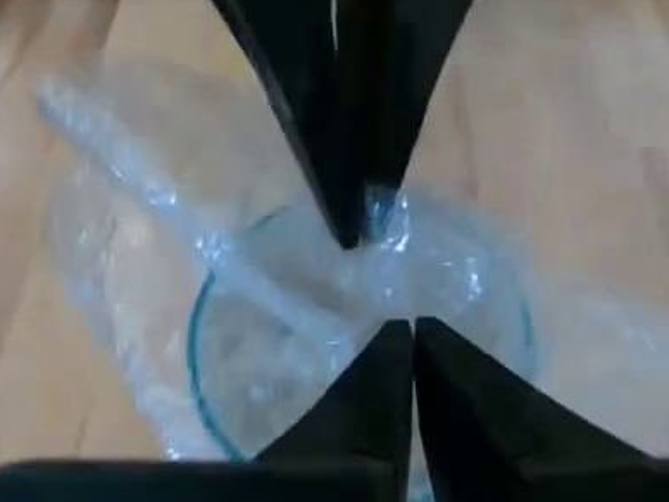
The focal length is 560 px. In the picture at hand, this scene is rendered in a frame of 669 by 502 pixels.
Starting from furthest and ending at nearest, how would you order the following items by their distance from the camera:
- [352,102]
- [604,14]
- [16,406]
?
[604,14]
[16,406]
[352,102]

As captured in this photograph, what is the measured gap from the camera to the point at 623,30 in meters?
0.335

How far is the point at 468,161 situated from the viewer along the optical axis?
291 mm

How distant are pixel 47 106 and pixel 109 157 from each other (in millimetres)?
60

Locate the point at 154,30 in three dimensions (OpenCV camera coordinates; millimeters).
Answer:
(-113, -139, 359)

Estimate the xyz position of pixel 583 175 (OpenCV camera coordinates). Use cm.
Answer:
(12.9, -3.9, 28.2)

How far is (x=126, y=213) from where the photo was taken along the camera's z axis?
29.0cm

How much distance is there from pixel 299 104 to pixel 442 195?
17.9cm

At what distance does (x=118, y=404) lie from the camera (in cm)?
24.0

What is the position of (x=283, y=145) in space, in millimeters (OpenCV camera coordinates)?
(-27, -56, 304)

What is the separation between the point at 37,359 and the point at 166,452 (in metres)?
0.076

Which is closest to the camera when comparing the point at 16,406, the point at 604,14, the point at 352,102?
the point at 352,102

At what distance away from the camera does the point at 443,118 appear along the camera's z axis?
12.13 inches

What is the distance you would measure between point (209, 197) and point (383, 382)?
0.231 metres

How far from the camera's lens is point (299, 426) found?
0.210 ft

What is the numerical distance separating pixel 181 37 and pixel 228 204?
0.135 meters

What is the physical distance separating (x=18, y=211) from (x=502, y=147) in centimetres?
25.4

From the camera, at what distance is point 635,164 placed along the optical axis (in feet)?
0.929

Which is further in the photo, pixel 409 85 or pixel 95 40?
pixel 95 40

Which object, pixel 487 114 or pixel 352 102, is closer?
pixel 352 102

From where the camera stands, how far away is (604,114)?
11.87 inches

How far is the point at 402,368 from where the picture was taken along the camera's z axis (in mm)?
80

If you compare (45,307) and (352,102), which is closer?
(352,102)
